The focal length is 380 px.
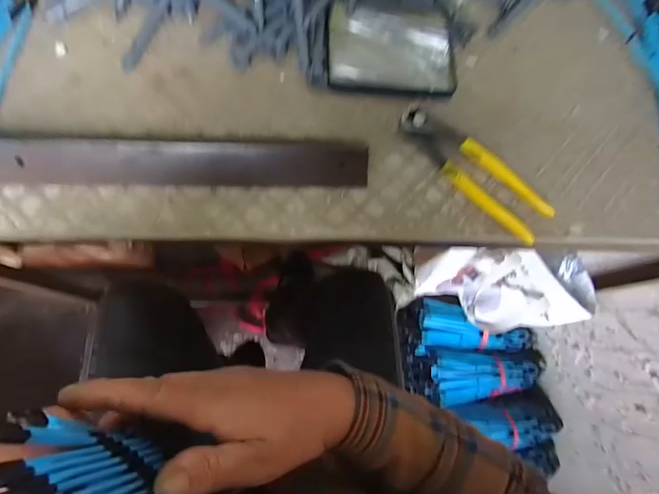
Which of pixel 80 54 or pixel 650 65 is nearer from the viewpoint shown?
pixel 80 54

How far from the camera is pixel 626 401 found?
2.318 ft

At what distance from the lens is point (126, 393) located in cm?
19.3

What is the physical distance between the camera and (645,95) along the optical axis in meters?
0.412

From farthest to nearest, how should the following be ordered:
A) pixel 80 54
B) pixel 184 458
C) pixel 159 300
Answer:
pixel 159 300
pixel 80 54
pixel 184 458

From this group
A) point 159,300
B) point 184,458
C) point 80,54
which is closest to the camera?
point 184,458

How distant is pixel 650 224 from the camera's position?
1.189 feet

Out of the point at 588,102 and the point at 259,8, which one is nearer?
the point at 259,8

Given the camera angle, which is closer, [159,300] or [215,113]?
[215,113]

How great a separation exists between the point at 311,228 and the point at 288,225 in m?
0.021

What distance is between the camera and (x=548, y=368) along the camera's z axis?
0.916m

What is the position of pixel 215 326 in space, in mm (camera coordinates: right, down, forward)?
(-300, 209, 996)

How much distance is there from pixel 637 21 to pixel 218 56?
441mm

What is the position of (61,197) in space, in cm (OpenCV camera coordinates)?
(-22.1, -4.0, 31.8)

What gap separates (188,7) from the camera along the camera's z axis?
0.361 meters

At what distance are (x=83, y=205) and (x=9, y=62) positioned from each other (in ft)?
0.483

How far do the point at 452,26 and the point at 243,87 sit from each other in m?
0.224

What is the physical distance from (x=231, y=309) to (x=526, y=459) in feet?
2.627

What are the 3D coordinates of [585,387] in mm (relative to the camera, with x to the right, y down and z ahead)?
(557, 306, 814)

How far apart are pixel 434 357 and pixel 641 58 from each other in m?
0.661

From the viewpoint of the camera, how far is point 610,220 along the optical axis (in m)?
0.361

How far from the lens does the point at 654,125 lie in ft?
1.321

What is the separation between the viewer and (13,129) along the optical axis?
32.5 cm
